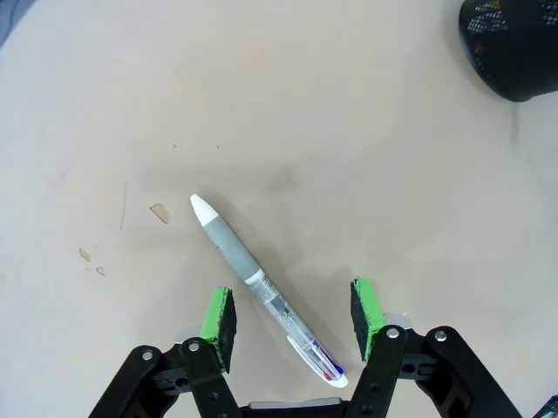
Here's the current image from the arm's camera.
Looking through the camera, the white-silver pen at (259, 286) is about 6.3 in away.
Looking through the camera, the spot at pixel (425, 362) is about 3.6 in away.
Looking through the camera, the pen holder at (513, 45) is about 4.6 in away.
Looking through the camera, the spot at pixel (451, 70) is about 6.1 in away.
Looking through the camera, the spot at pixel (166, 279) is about 6.6 in away.
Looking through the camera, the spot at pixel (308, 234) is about 6.5 in away.
